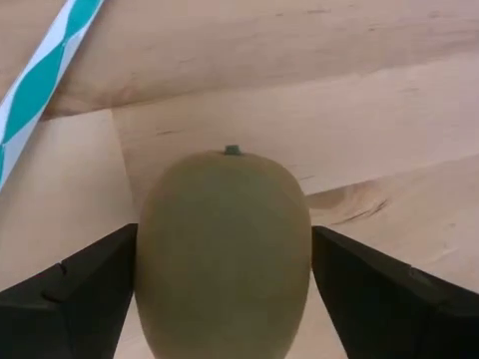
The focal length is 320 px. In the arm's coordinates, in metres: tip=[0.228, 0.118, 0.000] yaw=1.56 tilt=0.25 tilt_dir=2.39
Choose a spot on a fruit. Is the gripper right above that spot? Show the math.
Fruit: pixel (222, 272)
Spot straight below the gripper: (232, 235)
Error right in the image: about -0.009 m
Error up in the image: about -0.002 m
Image right, in the arm's axes = (cos(yaw), sin(yaw)) = (cos(1.56), sin(1.56)) = (0.011, 1.000)
Image up, in the arm's axes = (-sin(yaw), cos(yaw)) = (-1.000, 0.011)
Move = error right * image right + error up * image up = -0.009 * (0.011, 1.000) + (-0.002) * (-1.000, 0.011) = (0.002, -0.009) m
Target = tip + move = (0.228, 0.118) + (0.002, -0.009) = (0.230, 0.109) m
Distance to move = sqrt(0.002^2 + (-0.009)^2) = 0.009 m
Lined up (within 0.02 m)? 0.009 < 0.02, so yes
